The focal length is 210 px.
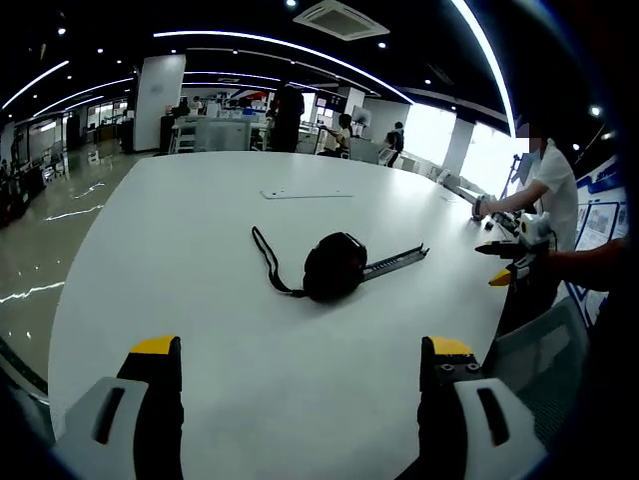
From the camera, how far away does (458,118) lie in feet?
12.131

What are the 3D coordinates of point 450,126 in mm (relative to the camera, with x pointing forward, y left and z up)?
(3997, -3714, 3067)

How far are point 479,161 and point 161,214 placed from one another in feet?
18.724

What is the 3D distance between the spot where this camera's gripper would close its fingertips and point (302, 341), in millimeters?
120

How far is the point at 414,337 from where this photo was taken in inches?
9.83

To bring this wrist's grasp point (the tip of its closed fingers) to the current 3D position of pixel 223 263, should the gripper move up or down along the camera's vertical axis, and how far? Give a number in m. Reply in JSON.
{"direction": "up", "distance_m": 0.028}

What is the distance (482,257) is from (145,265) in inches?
35.22

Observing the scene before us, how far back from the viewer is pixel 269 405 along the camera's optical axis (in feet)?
0.498

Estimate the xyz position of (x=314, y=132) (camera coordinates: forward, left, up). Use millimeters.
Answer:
(3479, -79, 2014)

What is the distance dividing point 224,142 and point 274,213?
1294 millimetres

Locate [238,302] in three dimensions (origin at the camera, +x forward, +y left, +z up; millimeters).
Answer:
(248, 90, -74)

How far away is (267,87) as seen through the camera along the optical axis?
546.1 centimetres

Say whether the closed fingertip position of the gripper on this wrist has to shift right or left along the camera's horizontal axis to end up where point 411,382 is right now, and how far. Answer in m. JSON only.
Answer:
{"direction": "right", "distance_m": 0.118}

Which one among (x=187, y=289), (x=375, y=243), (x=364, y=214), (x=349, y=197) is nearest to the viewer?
(x=187, y=289)

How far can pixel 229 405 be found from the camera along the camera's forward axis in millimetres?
141

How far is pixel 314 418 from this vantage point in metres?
0.148

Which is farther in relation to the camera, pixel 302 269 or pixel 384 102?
pixel 384 102

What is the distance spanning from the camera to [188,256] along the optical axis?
0.291m

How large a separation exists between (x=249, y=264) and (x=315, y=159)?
0.948 metres

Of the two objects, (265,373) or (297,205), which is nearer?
(265,373)

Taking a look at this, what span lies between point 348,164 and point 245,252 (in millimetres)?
1076

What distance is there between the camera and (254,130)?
10.015 feet

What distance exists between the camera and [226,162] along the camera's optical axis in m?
0.762

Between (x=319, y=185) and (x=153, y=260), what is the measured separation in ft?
1.848

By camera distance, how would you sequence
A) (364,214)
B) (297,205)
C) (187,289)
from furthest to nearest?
(364,214) > (297,205) > (187,289)

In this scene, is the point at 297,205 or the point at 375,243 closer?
the point at 375,243

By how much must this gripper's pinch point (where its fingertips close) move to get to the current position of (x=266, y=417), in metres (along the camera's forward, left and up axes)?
(0.025, 0.043, -0.099)
